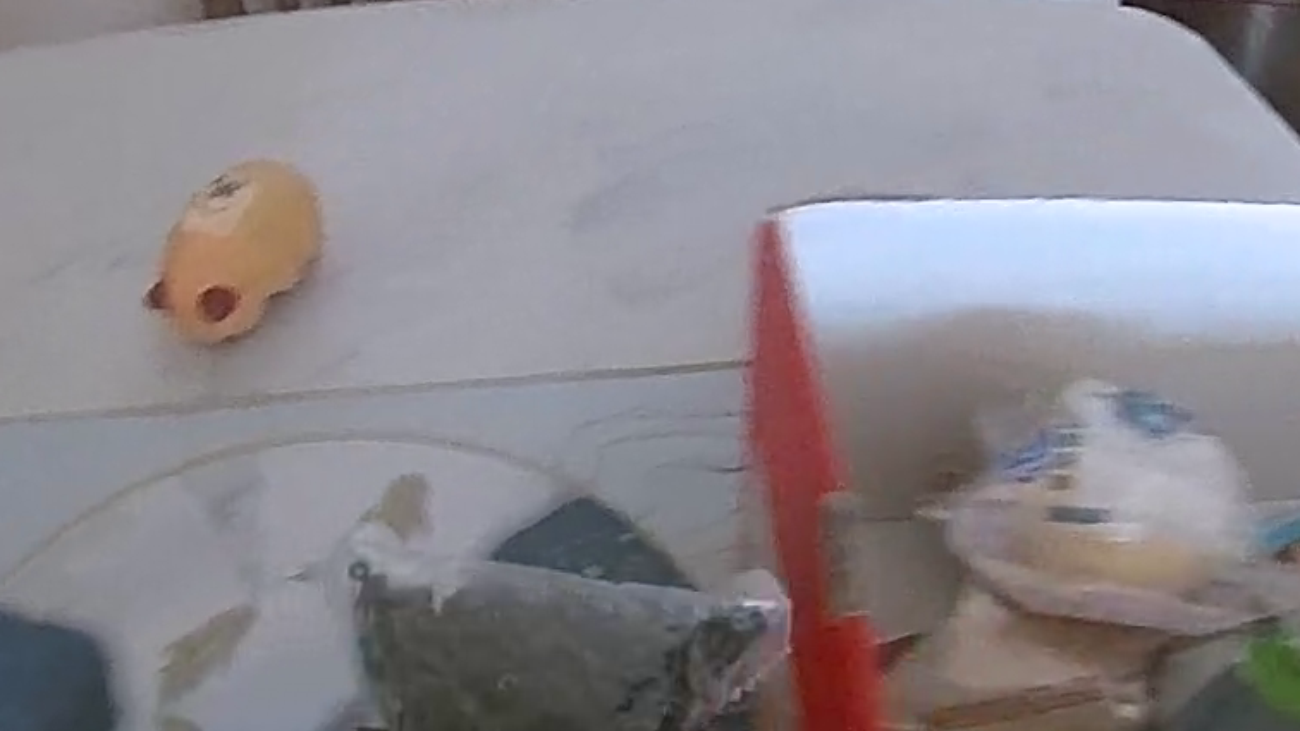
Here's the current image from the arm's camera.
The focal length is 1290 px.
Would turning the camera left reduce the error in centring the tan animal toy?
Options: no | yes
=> yes
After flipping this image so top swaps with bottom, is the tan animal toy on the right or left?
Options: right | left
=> left
